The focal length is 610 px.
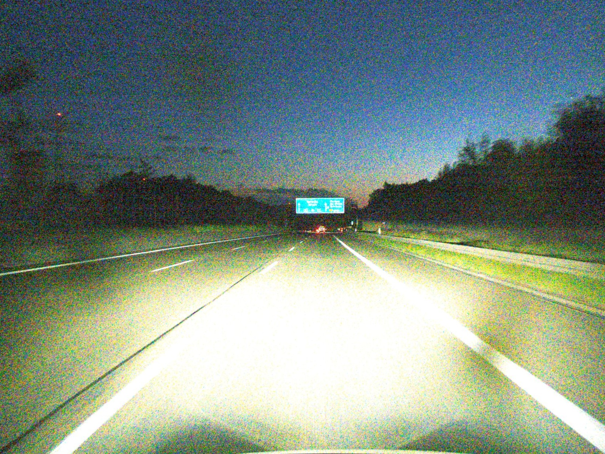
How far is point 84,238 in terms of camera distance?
26797 millimetres

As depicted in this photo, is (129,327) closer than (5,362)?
No

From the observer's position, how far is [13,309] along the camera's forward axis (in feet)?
35.2

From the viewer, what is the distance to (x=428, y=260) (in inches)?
1096

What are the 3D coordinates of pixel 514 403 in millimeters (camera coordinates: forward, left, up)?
(5371, -1890, -1498)

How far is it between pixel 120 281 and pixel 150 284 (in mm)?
1235

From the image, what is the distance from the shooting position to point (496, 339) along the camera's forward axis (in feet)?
27.4

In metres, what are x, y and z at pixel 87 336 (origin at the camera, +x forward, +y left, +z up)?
(8.37, 2.90, -1.41)

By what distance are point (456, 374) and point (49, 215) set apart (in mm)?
22278

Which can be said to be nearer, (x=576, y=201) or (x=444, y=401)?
(x=444, y=401)

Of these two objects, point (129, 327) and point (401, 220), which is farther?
point (401, 220)

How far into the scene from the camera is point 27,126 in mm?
24251

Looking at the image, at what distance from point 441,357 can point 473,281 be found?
1078cm

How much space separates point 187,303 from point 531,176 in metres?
16.9

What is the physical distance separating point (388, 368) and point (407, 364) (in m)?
0.30

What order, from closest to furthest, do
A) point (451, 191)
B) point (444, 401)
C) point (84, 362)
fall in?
point (444, 401)
point (84, 362)
point (451, 191)

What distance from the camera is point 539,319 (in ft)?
33.6

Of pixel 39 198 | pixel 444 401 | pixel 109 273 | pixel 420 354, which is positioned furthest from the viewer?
pixel 39 198

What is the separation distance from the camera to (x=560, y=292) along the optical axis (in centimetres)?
1348

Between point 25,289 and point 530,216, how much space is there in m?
18.4

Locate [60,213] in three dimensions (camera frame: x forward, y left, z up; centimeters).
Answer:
(2751, 1070, 59)

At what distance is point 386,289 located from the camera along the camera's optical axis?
1488 centimetres

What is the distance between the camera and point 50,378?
6128 millimetres
